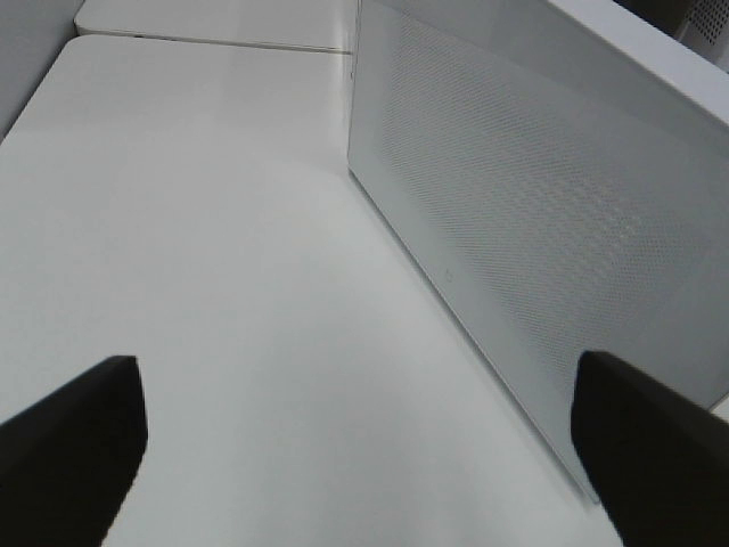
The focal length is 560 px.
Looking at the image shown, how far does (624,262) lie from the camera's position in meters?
0.258

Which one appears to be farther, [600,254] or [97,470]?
[600,254]

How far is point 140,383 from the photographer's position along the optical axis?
0.119 metres

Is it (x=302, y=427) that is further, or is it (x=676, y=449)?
(x=302, y=427)

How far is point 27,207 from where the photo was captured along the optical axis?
1.474 ft

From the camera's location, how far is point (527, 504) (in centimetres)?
32.7

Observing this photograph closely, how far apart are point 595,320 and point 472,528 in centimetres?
13.5

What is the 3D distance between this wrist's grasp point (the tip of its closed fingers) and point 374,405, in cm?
24.9

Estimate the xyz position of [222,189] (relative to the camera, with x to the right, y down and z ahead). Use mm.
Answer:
(-119, -50, 481)

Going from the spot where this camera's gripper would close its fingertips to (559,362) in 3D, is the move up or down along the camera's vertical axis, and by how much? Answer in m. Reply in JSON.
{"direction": "down", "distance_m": 0.033}

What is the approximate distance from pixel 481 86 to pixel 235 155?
0.270 m

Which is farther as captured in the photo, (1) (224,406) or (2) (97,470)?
(1) (224,406)

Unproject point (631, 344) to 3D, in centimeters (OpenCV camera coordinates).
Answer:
(12.7, 4.5, 26.8)

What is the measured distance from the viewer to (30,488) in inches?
3.18

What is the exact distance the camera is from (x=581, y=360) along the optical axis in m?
0.118

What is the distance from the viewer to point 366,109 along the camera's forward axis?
0.440 metres

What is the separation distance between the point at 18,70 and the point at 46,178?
0.442ft

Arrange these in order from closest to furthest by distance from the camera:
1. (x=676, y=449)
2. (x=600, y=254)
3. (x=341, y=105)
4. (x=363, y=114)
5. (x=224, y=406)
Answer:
(x=676, y=449)
(x=600, y=254)
(x=224, y=406)
(x=363, y=114)
(x=341, y=105)

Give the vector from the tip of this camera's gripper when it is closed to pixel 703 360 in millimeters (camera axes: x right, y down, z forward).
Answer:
(142, 15, 115)

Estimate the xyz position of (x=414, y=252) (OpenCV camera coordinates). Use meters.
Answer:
(0.041, 0.003, 0.441)

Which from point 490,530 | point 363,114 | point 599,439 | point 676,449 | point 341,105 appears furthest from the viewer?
point 341,105

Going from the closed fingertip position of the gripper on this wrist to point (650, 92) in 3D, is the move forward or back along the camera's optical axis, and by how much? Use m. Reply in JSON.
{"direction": "forward", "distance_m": 0.102}

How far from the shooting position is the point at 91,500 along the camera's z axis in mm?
98

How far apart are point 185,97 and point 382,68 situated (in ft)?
0.831

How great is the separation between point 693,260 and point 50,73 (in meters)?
0.592

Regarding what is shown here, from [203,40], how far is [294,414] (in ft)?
1.515

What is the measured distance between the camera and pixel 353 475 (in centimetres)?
33.0
